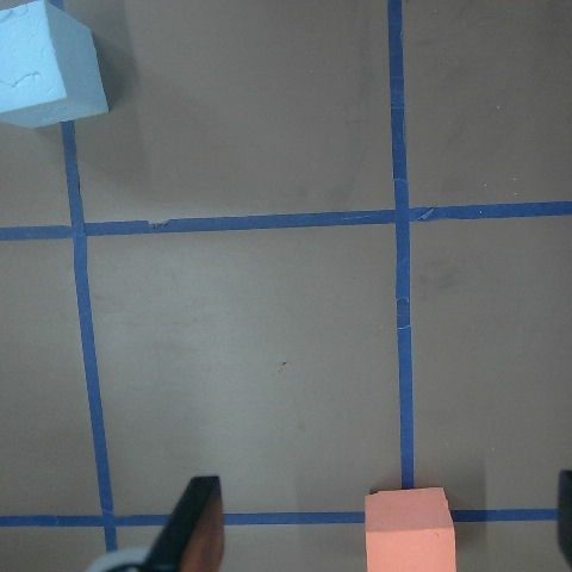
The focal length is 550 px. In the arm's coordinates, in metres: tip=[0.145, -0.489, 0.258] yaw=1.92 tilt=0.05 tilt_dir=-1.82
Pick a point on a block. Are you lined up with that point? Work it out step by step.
Block: at (31, 56)
Where the gripper would land: (378, 334)
Error right in the picture ≈ -0.213 m
Error up in the picture ≈ 0.192 m
Picture right, in the arm's axes = (cos(yaw), sin(yaw)) = (cos(1.92), sin(1.92)) = (-0.342, 0.940)
Picture up, in the arm's axes = (-sin(yaw), cos(yaw)) = (-0.940, -0.342)
Move = error right · picture right + error up · picture up = -0.213 · (-0.342, 0.940) + 0.192 · (-0.940, -0.342) = (-0.108, -0.266) m
Target = tip + move = (0.145, -0.489) + (-0.108, -0.266) = (0.037, -0.755) m
Length of the move = √((-0.108)² + (-0.266)²) = 0.287 m
Lined up (within 0.02 m)? 0.287 ≥ 0.02, so no
